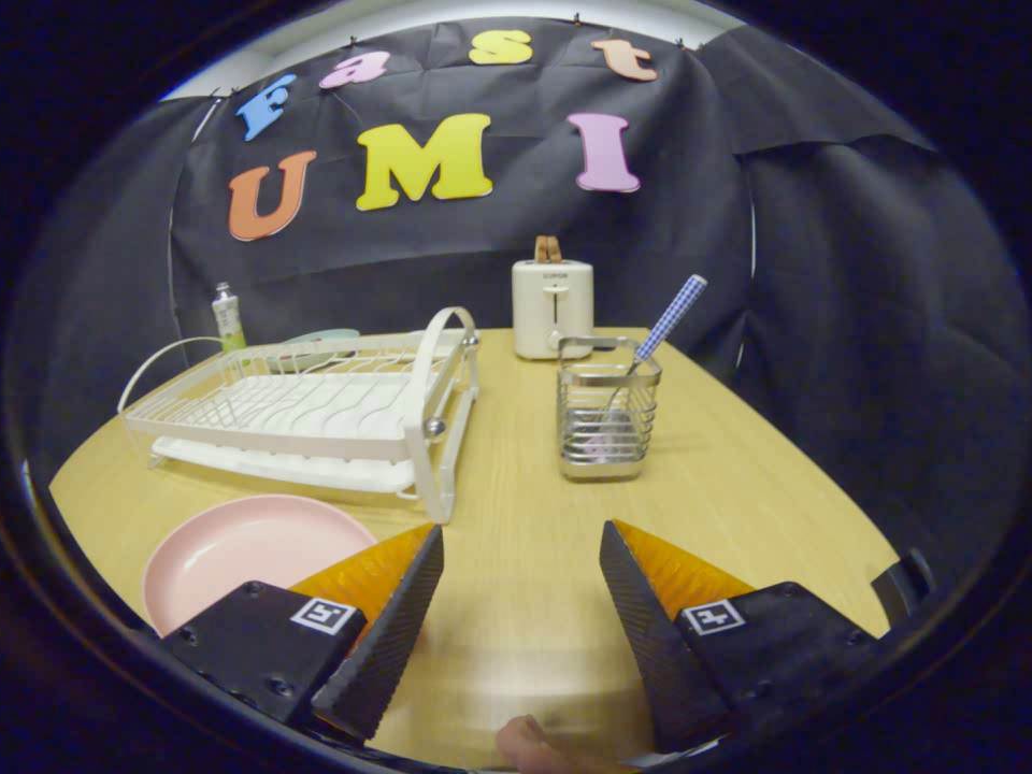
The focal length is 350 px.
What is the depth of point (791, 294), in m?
0.616
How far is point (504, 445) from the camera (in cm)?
32.3
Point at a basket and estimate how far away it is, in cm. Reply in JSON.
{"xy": [605, 421], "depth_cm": 25.6}
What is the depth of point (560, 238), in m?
0.735
